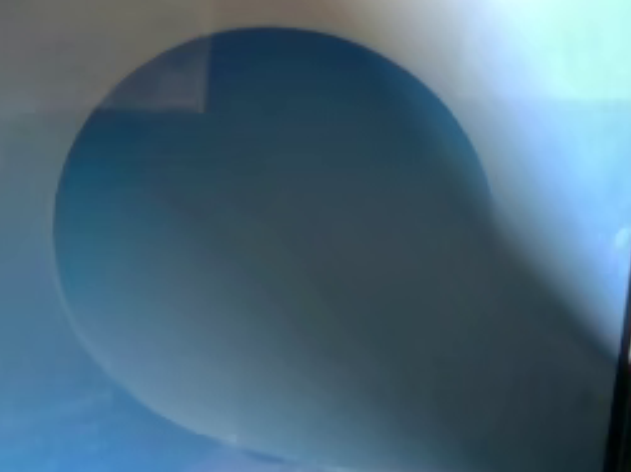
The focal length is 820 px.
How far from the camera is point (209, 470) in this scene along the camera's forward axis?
9.2cm

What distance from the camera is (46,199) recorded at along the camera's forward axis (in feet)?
0.27

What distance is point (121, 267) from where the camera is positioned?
0.08 meters

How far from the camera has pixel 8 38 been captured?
2.94 inches

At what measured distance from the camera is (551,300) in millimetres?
85

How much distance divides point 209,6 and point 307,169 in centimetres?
1.8

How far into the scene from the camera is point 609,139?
0.08m

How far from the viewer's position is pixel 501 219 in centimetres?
8.1

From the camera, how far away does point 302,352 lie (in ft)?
0.28

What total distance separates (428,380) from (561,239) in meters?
0.02

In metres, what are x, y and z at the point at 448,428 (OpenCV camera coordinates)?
(0.014, 0.020, 0.090)

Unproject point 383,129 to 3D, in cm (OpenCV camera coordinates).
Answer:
(0.6, -1.0, 7.8)

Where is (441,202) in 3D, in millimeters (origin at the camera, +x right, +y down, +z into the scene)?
(12, -3, 81)

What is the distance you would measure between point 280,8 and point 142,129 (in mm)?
18

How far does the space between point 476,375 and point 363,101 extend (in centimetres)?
3.2

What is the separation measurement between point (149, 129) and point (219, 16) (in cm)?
1.3

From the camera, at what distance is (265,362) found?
0.286 feet
